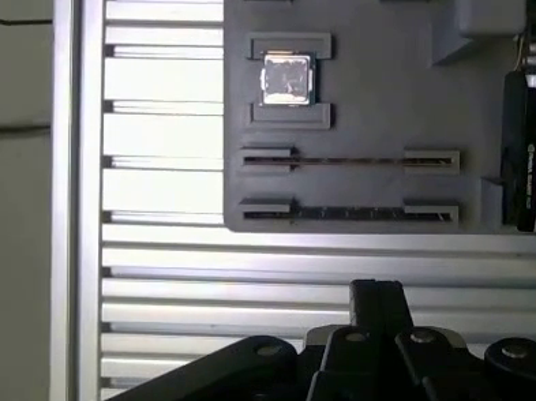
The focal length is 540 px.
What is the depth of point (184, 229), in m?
0.380
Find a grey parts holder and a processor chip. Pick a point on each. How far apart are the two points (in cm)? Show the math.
Grey parts holder: at (390, 152), depth ≈ 37.0 cm
Processor chip: at (288, 71), depth ≈ 35.8 cm
Offset in the image plane ≈ 8.7 cm
Depth offset = 37.0 - 35.8 = 1.2 cm
Straight-line distance = √(offset in the image plane² + depth offset²) = √(8.7² + 1.2²) = 8.8 cm
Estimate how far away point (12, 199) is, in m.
1.176
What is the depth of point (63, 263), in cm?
38.1
